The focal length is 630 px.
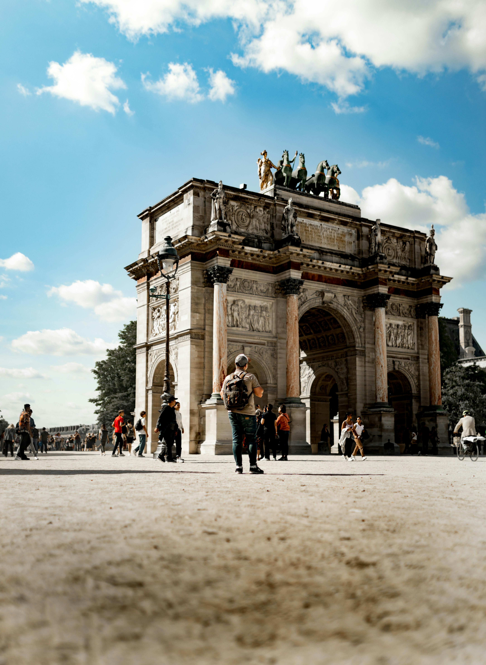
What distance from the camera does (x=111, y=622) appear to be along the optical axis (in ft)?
8.41

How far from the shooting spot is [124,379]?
2243 inches

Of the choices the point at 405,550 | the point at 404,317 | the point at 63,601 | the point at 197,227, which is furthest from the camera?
the point at 404,317

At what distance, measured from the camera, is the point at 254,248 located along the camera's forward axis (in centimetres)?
3228

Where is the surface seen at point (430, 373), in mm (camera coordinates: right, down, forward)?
(11158, 2471, 37781)

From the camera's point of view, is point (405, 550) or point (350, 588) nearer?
point (350, 588)

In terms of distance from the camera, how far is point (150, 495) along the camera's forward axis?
734 cm

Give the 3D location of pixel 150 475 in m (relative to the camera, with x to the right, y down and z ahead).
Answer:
(-1.68, 2.62, 11.59)

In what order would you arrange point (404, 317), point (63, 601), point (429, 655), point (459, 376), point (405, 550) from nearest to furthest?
point (429, 655)
point (63, 601)
point (405, 550)
point (404, 317)
point (459, 376)

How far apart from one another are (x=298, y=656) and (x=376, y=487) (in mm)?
7264

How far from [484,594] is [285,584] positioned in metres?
1.00

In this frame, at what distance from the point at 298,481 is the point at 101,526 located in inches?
239

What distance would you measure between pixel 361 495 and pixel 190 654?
5845 mm

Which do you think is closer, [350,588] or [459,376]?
[350,588]

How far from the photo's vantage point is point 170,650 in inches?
91.4

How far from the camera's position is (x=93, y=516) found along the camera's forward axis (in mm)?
5441

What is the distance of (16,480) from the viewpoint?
405 inches

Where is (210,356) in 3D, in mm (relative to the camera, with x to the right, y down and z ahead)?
(-1589, 1166, 30781)

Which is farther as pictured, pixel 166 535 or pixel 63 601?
pixel 166 535

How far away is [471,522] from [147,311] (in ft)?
102

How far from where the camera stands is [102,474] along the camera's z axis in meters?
12.1

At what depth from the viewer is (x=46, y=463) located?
63.1 feet

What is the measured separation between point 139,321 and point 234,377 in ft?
83.2
